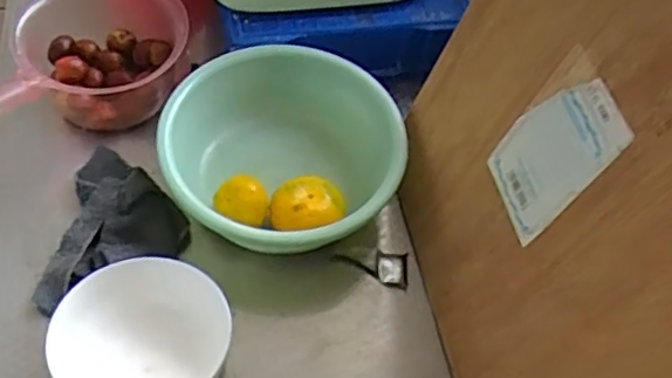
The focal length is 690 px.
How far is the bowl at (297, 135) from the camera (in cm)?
67.7
